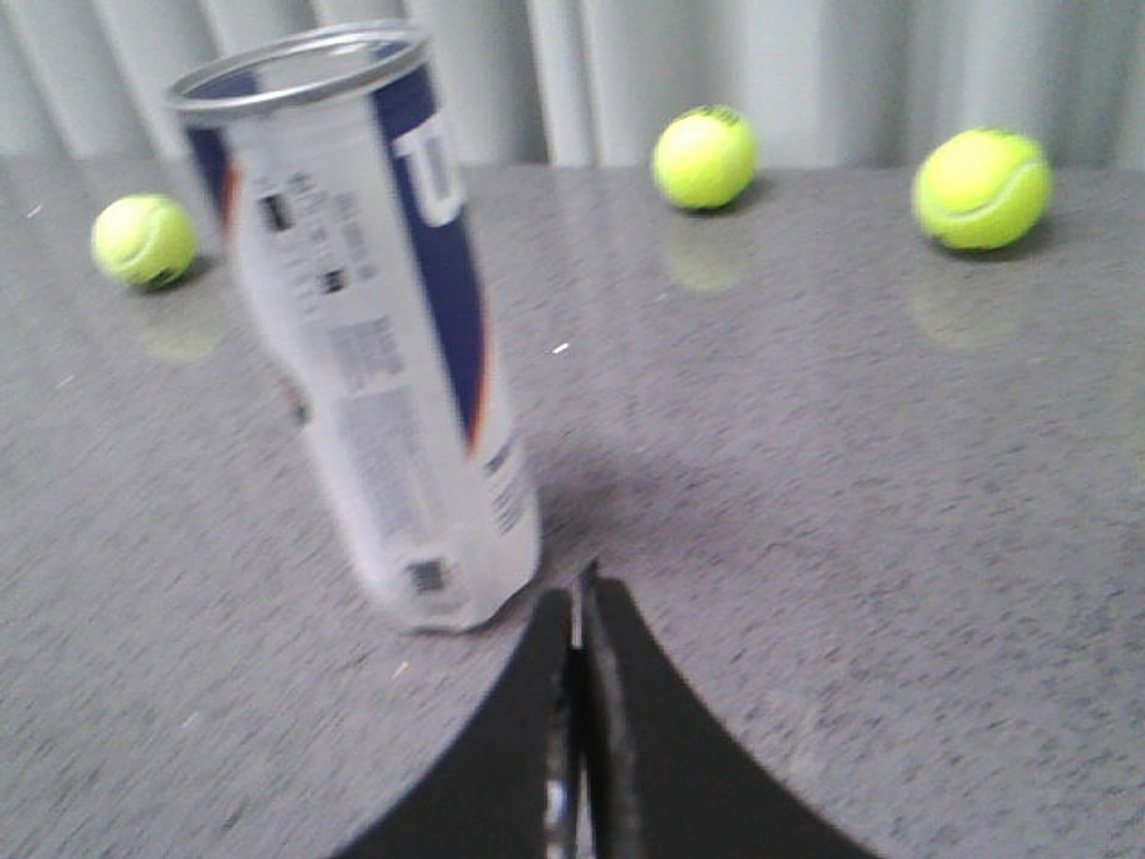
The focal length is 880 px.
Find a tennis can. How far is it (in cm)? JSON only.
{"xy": [315, 129], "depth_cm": 22.6}
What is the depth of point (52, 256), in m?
0.763
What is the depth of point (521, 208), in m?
0.683
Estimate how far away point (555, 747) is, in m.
0.078
